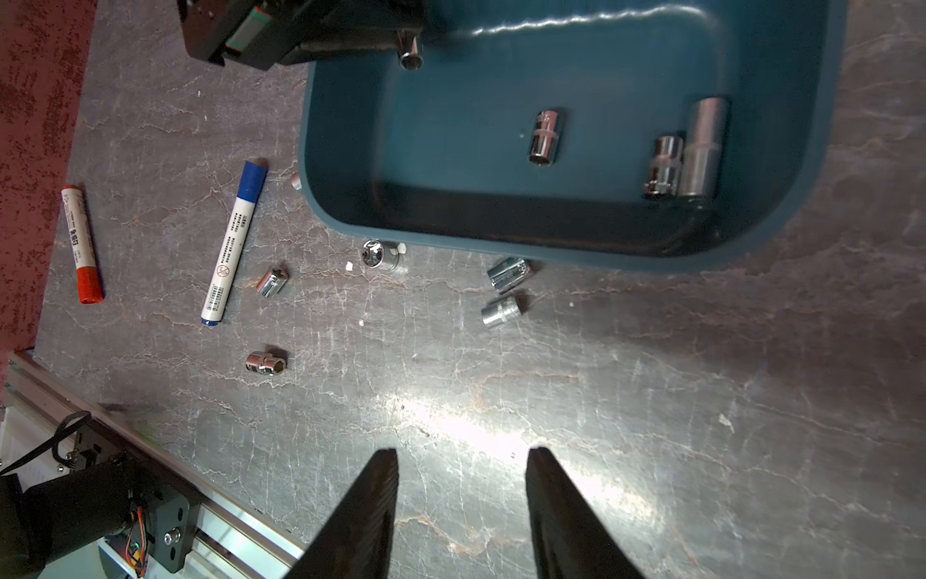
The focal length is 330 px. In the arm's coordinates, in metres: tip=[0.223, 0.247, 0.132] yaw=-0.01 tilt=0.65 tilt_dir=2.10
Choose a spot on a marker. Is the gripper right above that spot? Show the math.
Marker: pixel (252, 177)
Where the gripper would land: (528, 384)
Error right in the picture ≈ -0.237 m
Error up in the picture ≈ 0.153 m
Picture right, in the arm's axes = (cos(yaw), sin(yaw)) = (cos(-0.01), sin(-0.01)) = (1.000, -0.010)
Picture up, in the arm's axes = (-sin(yaw), cos(yaw)) = (0.010, 1.000)
Move = error right × picture right + error up × picture up = -0.237 × (1.000, -0.010) + 0.153 × (0.010, 1.000) = (-0.235, 0.155) m
New position = tip + move = (0.223, 0.247) + (-0.235, 0.155) = (-0.012, 0.402) m
Length of the move = √((-0.235)² + 0.155²) = 0.282 m
Lined up (within 0.02 m)? 0.282 ≥ 0.02, so no
